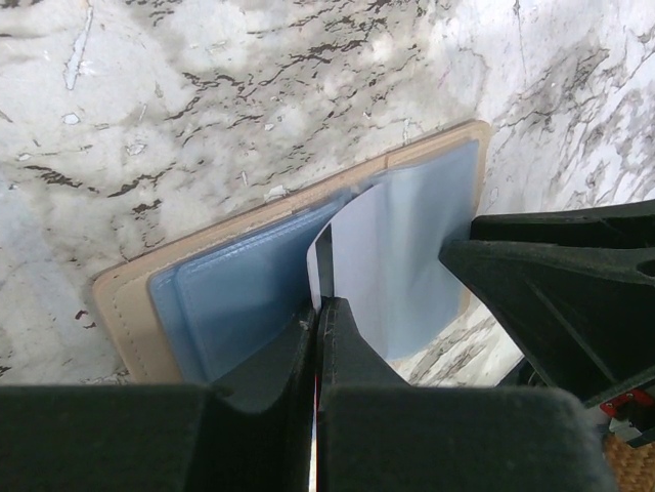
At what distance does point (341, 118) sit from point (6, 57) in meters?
0.086

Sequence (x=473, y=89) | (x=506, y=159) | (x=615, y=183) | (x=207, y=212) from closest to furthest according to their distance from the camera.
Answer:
(x=207, y=212)
(x=473, y=89)
(x=506, y=159)
(x=615, y=183)

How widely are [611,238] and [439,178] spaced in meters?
0.069

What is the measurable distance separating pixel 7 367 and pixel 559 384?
0.179m

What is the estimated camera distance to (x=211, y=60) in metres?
0.110

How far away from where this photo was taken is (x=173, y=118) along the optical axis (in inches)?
4.28

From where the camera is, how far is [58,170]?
3.83 inches

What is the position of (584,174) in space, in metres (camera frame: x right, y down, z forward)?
(0.171, -0.047, 0.287)

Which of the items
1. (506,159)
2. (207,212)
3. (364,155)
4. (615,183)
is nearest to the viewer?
(207,212)

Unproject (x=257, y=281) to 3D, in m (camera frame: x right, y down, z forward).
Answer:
(-0.022, 0.011, 0.139)

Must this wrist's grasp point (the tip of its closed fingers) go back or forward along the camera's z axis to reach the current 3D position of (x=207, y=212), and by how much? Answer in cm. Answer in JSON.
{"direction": "back", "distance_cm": 2.6}

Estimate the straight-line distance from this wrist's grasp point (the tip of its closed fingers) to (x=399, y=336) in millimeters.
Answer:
68

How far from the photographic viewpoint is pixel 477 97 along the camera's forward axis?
0.183 metres

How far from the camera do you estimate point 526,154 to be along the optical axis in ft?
0.744

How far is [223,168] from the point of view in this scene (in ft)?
0.399

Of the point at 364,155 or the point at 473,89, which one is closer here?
the point at 364,155

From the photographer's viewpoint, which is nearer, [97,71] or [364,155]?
[97,71]

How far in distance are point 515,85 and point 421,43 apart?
70 mm

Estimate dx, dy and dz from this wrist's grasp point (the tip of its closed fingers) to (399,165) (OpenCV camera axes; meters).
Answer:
(0.029, -0.051, 0.017)

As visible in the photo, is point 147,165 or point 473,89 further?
point 473,89

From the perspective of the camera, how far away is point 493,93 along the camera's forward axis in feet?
0.621

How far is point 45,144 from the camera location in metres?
0.094

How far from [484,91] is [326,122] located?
85mm

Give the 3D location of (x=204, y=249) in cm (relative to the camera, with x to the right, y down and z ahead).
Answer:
(-3.5, 0.1, 12.6)

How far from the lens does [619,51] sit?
0.842 feet

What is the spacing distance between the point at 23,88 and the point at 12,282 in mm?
41

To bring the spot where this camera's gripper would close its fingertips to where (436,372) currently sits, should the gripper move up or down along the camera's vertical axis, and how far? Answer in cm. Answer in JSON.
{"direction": "down", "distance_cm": 5.1}
